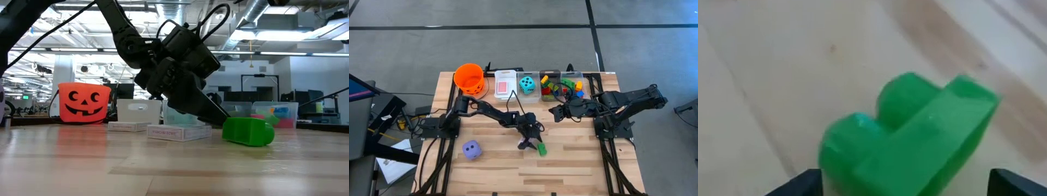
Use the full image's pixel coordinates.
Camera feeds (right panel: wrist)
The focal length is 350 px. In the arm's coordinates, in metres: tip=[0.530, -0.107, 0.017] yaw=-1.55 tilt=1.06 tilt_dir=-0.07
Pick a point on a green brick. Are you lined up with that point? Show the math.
Green brick: pixel (903, 160)
Going straight down, the gripper lands at: (911, 185)
Offset right in the image ≈ -0.004 m
Offset up in the image ≈ 0.003 m
Image right, in the arm's axes = (cos(yaw), sin(yaw)) = (cos(-1.55), sin(-1.55)) = (0.021, -1.000)
Image up, in the arm's axes = (-sin(yaw), cos(yaw)) = (1.000, 0.021)
Move = offset right · image right + offset up · image up = -0.004 · (0.021, -1.000) + 0.003 · (1.000, 0.021) = (0.003, 0.004) m
New position = tip + move = (0.530, -0.107) + (0.003, 0.004) = (0.533, -0.103) m
Distance to move = √(0.003² + 0.004²) = 0.005 m
Lined up (within 0.02 m)? 0.005 < 0.02, so yes
